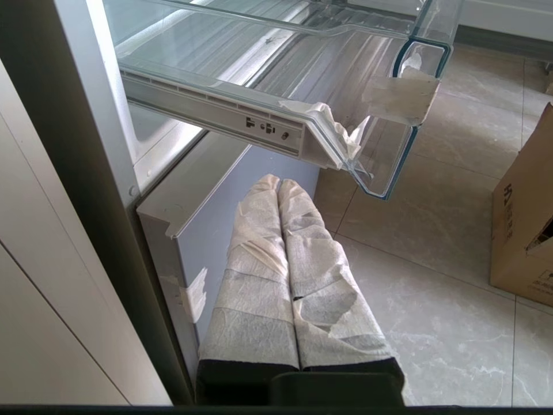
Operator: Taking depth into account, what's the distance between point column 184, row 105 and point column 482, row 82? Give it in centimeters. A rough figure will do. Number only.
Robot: 226
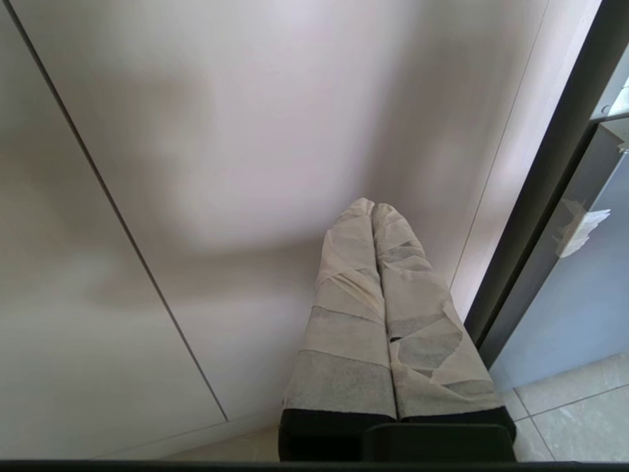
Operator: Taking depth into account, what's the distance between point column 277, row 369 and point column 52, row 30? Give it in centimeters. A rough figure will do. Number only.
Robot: 64
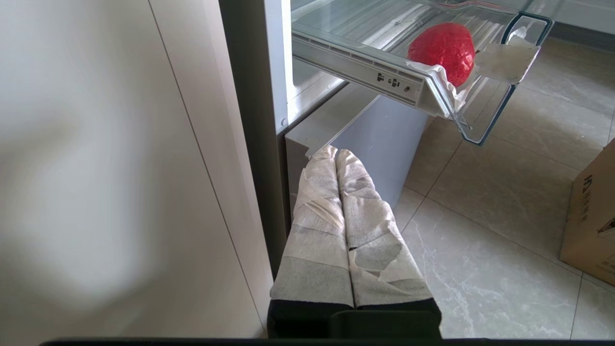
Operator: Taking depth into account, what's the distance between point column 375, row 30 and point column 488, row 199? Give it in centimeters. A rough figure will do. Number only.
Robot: 119
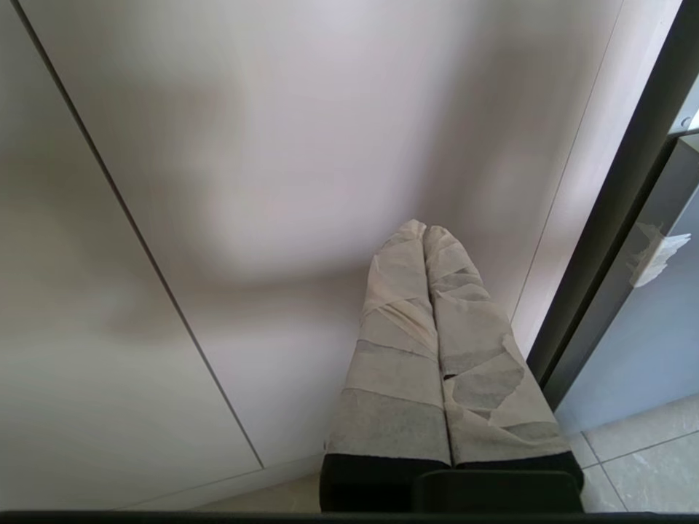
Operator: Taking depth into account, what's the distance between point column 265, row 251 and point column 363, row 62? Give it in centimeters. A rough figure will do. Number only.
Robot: 21
